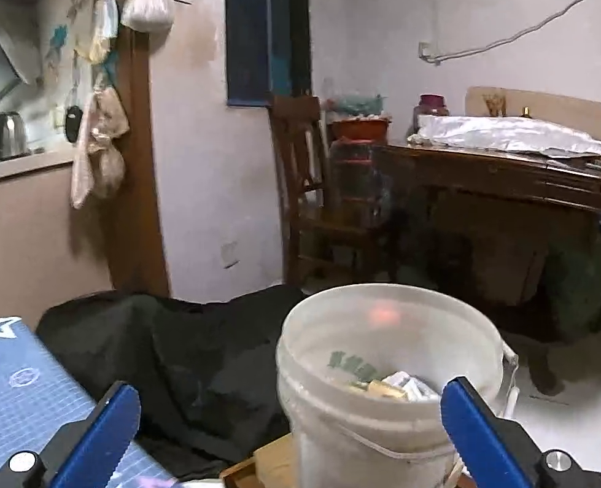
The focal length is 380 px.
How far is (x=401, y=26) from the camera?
69.74 inches

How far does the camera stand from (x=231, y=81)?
4.331ft

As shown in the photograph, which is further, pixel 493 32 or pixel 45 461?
pixel 493 32

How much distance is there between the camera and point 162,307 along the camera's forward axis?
100.6cm

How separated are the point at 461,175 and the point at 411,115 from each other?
1261mm

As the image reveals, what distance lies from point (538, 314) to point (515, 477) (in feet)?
4.522

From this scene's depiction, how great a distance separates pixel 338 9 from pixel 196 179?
1456 millimetres

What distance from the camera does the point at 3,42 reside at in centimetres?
113.0

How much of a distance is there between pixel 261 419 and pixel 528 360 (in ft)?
3.046

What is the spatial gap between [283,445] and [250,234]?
1.078 metres

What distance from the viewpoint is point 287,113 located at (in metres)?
1.579

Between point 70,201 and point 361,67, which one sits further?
point 361,67

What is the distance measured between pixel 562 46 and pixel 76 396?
2.174 m

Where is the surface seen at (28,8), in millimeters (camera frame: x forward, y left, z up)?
(1226, 1318, 1203)

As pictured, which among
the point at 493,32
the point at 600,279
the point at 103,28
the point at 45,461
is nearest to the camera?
the point at 45,461

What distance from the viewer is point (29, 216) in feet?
3.214

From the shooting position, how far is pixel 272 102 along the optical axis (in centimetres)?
151.8

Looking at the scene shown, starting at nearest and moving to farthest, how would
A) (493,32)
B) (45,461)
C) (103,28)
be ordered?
1. (45,461)
2. (103,28)
3. (493,32)

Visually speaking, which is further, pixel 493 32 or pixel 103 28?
pixel 493 32

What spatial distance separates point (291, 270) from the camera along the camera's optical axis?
69.29 inches

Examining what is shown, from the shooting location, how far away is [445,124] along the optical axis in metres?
1.329

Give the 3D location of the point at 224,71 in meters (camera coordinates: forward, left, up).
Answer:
(1.277, 0.273, 0.642)

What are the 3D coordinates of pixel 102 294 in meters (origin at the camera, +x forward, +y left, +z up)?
(1.088, 0.637, -0.154)
